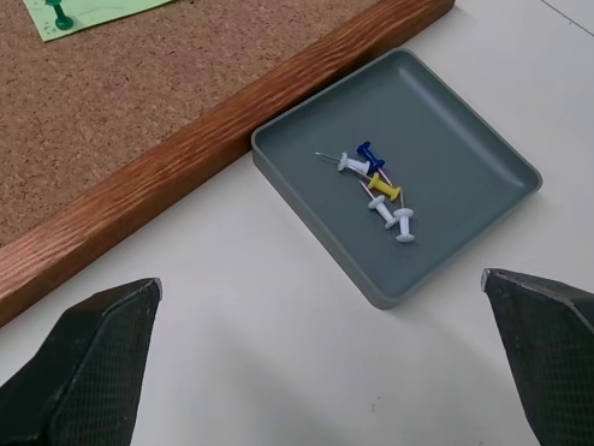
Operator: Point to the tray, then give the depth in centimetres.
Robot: column 465, row 150, 22cm
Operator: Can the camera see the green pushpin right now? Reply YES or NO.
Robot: YES
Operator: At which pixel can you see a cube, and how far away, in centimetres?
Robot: not visible
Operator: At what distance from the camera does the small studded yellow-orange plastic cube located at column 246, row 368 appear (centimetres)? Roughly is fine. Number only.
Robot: not in this picture
